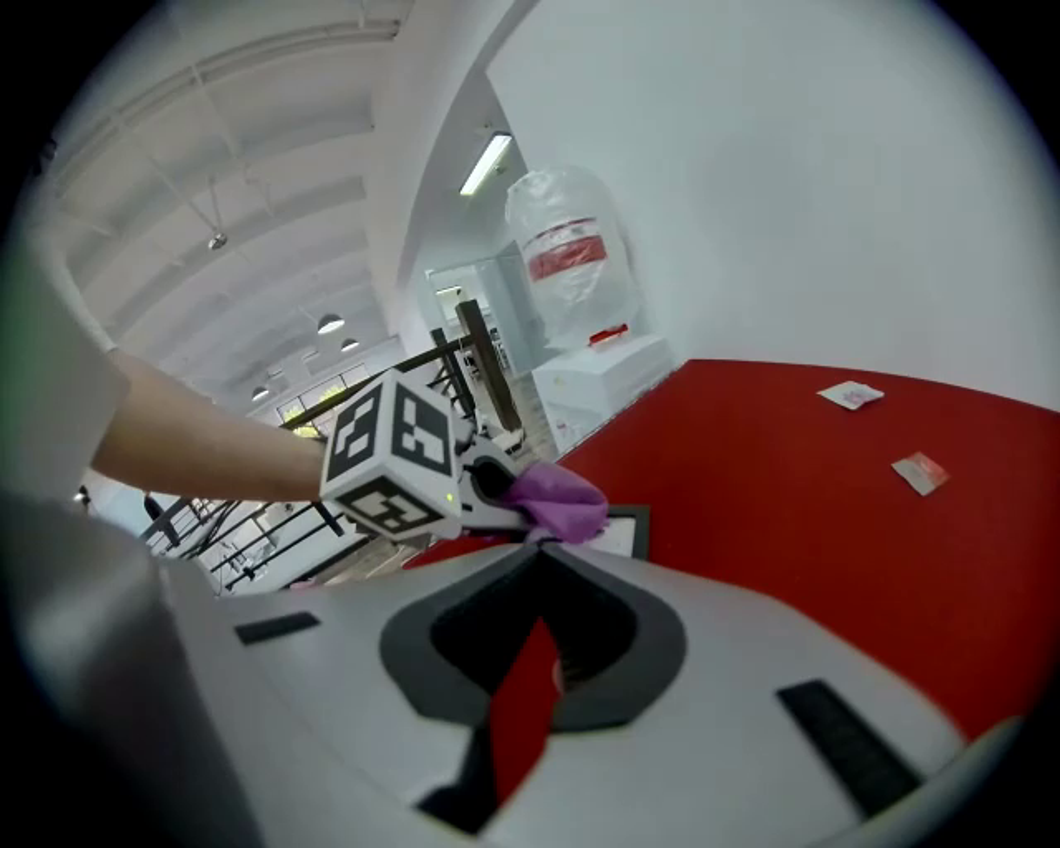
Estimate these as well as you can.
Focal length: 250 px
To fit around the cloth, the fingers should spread 6.1 cm.
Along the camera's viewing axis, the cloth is 24.3 cm out.
